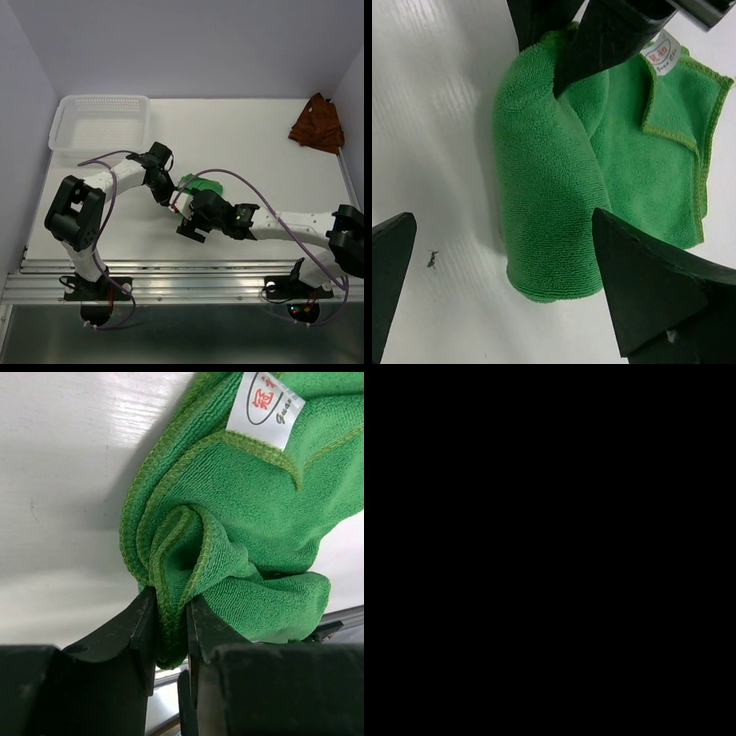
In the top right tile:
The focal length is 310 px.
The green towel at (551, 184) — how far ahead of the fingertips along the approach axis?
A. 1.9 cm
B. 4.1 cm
A.

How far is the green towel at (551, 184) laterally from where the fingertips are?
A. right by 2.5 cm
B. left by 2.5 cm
A.

